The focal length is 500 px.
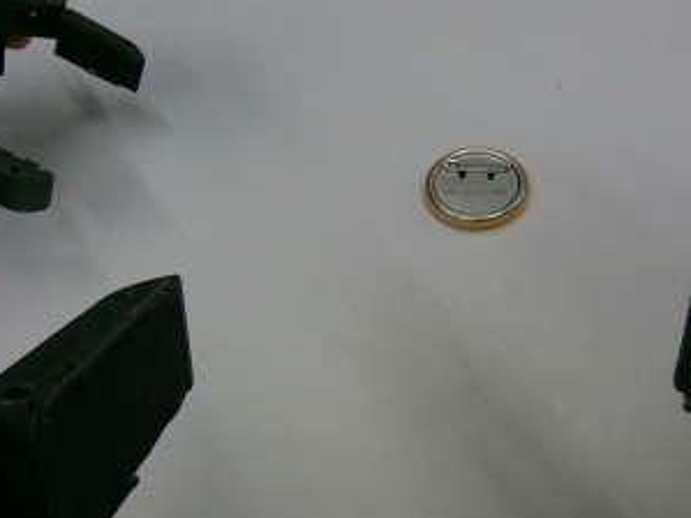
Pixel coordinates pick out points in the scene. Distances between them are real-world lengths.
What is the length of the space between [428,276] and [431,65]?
0.132m

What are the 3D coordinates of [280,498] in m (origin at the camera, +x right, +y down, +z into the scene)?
(-0.020, 0.074, 0.157)

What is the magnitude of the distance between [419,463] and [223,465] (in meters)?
0.064

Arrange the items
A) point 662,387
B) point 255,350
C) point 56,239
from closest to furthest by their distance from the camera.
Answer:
point 662,387 < point 255,350 < point 56,239

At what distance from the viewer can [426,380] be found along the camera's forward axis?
16.9cm

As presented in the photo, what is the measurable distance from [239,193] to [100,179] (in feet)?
0.254

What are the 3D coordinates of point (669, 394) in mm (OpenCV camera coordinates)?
(102, 43, 151)

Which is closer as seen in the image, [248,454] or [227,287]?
[248,454]

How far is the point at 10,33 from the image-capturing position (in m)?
0.244

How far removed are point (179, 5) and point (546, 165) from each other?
279 mm

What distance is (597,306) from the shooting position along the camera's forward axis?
17.2cm

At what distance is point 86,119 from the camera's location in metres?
0.293

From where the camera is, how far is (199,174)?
24.9 cm

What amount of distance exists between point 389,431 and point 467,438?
0.99 inches

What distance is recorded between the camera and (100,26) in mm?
254

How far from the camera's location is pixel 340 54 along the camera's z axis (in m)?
0.284

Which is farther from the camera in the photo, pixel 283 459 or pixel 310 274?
pixel 310 274

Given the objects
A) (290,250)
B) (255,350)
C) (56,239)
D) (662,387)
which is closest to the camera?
(662,387)

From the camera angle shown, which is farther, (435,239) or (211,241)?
(211,241)

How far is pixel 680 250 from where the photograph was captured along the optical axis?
0.581 ft

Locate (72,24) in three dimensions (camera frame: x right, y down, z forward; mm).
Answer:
(-129, -112, 248)

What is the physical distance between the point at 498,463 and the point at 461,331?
4.6cm

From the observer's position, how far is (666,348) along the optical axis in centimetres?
15.9
